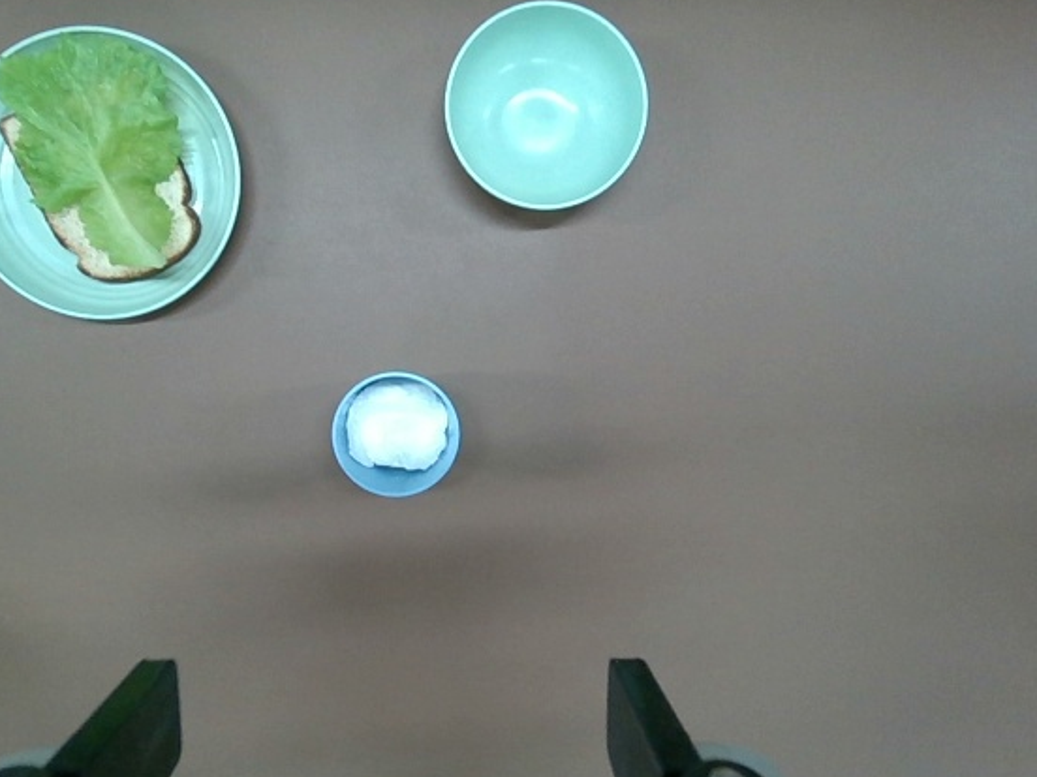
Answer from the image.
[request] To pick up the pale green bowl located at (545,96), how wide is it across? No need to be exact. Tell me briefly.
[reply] I'd estimate 0.14 m.
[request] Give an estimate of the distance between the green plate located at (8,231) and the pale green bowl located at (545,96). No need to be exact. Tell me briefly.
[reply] About 0.40 m apart.
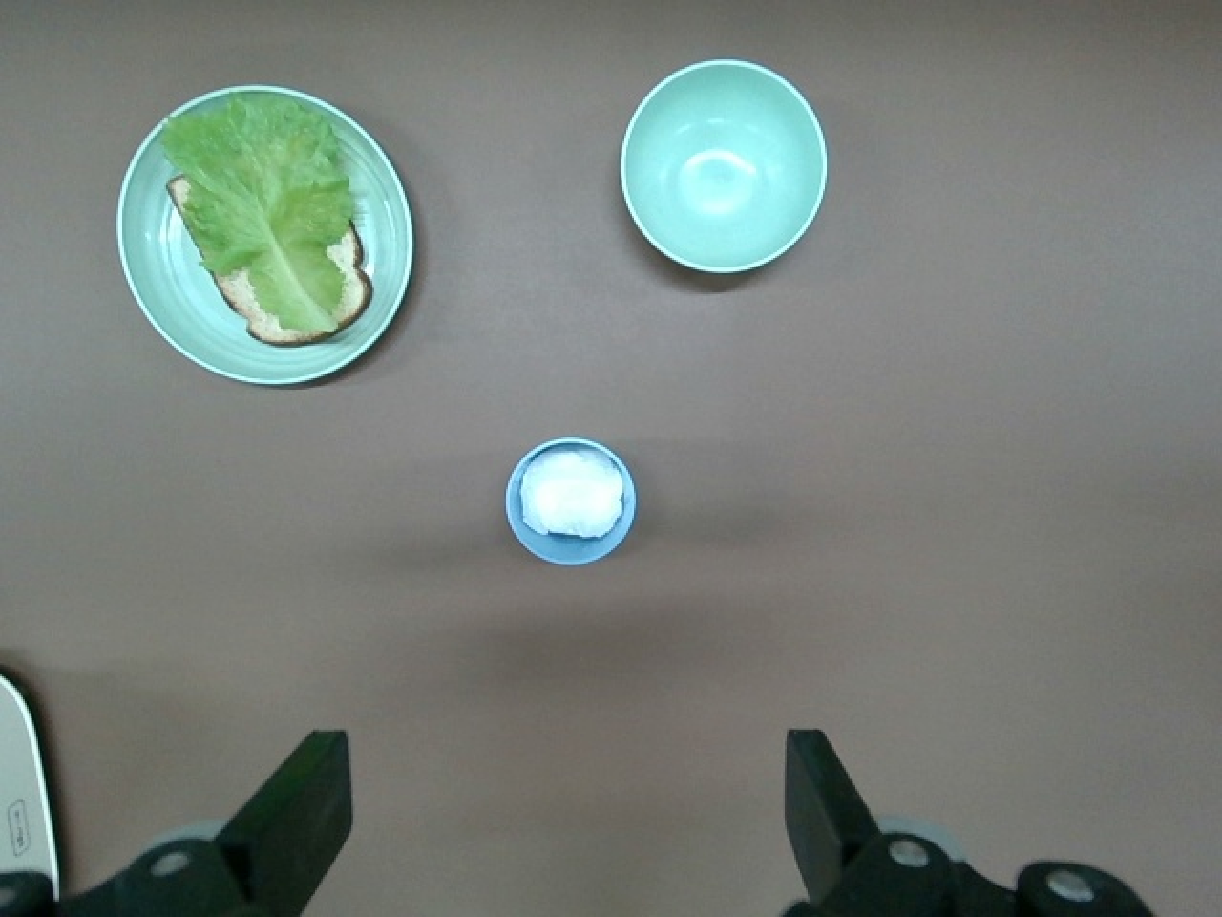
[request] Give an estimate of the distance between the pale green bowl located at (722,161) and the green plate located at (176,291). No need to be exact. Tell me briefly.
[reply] About 0.40 m apart.
